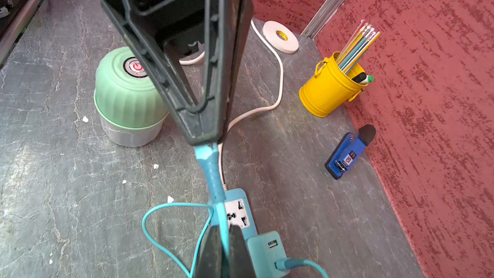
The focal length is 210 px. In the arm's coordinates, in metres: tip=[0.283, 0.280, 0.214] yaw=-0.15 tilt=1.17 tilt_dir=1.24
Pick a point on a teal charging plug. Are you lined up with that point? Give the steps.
Teal charging plug: at (266, 248)
Spot straight below the gripper: (159, 274)
Error right in the picture ~ 0.097 m
Error up in the picture ~ 0.022 m
Picture right, in the arm's axes = (cos(yaw), sin(yaw)) = (cos(-0.15), sin(-0.15)) = (0.989, -0.149)
Picture up, in the arm's axes = (-sin(yaw), cos(yaw)) = (0.149, 0.989)
Move = error right * picture right + error up * picture up = 0.097 * (0.989, -0.149) + 0.022 * (0.149, 0.989) = (0.099, 0.007) m
New position = tip + move = (0.283, 0.280) + (0.099, 0.007) = (0.382, 0.287) m
Distance to move = sqrt(0.099**2 + 0.007**2) = 0.099 m
Lined up (within 0.02 m)? 0.099 >= 0.02, so no
